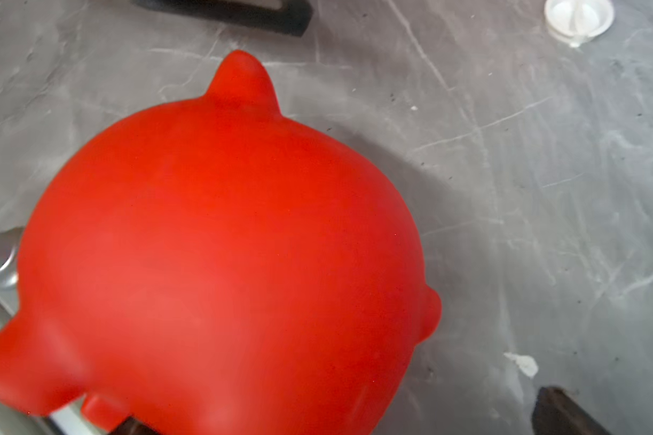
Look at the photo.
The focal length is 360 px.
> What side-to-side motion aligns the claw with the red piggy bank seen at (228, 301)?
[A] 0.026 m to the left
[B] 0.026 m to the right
[A]
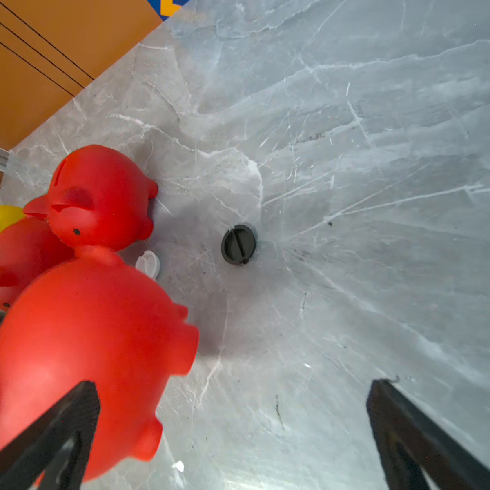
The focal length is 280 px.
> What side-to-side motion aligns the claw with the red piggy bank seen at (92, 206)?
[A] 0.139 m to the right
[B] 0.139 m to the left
[B]
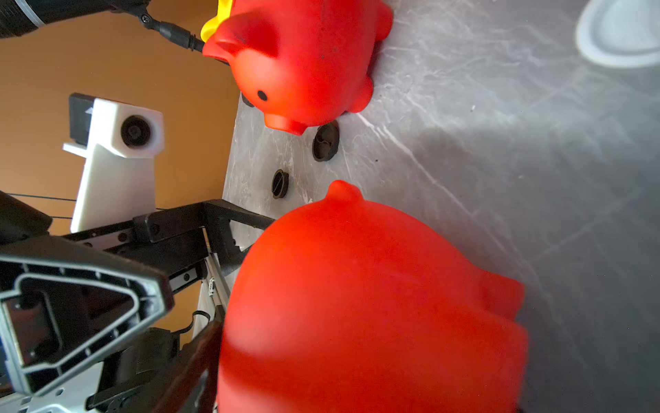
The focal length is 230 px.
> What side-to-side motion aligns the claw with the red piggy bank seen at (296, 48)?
0.016 m to the left
